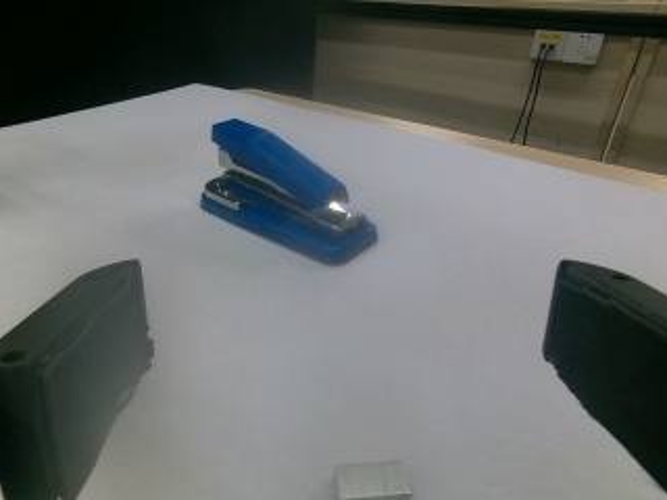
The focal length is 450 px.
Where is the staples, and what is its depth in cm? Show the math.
Pixel: (372, 480)
Opposite edges: (334, 480), (407, 480)
Apparent size = 407 - 334 = 73 px
Actual size ~ 2.5 cm
Distance = focal length * actual size / apparent size = 450 * 2.5 / 73 = 15.4 cm
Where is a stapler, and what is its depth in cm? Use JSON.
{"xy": [286, 190], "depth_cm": 29.1}
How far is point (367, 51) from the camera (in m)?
1.590
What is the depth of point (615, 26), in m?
1.110
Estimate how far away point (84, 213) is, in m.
0.335
